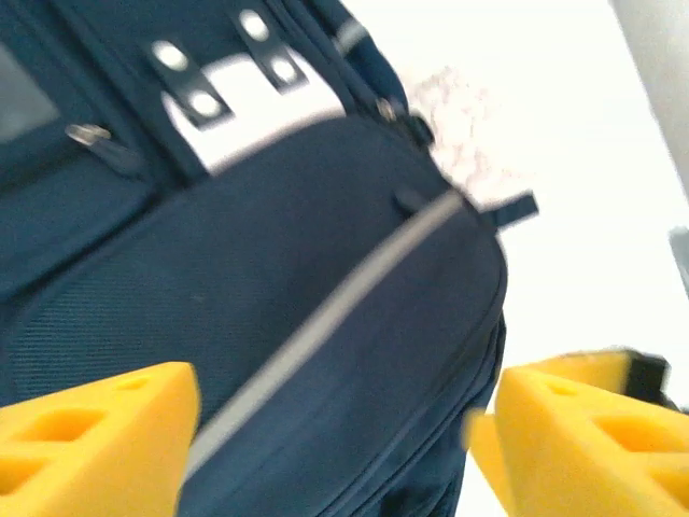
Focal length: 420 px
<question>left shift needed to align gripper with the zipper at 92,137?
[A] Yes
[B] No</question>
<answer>A</answer>
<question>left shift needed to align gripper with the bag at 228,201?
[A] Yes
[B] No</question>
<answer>A</answer>
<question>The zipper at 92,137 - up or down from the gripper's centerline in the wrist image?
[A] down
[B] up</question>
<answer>B</answer>
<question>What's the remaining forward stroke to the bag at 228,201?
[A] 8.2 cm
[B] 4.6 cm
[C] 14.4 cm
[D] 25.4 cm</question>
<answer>C</answer>
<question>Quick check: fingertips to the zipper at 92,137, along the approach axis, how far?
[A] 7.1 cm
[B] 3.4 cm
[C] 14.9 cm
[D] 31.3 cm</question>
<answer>C</answer>
